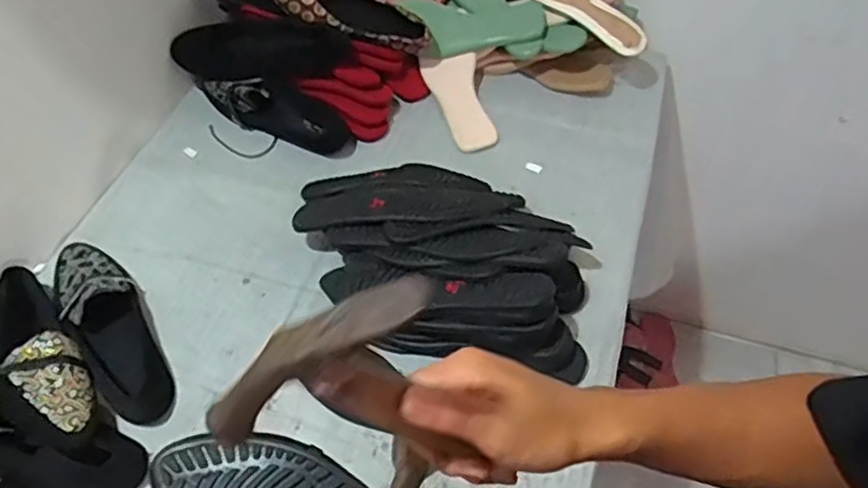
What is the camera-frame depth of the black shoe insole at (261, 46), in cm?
93.6
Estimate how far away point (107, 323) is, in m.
0.705
